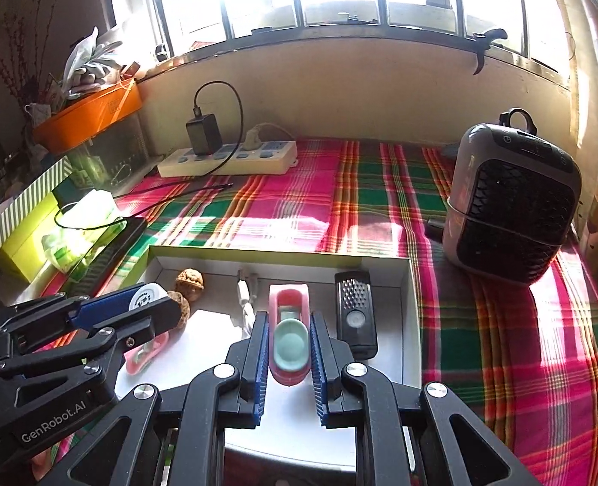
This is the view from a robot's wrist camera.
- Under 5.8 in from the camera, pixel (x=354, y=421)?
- Yes.
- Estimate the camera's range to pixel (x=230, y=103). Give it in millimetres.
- Somewhere near 459 mm.
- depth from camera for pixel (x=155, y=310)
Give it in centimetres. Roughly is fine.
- Depth: 12 cm.
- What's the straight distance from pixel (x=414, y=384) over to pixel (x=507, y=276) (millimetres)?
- My estimate is 142 mm.
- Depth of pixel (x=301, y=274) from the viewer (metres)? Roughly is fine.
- Close to 0.22 m.
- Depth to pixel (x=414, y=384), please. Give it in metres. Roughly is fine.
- Pixel (x=414, y=384) sits about 0.13 m away.
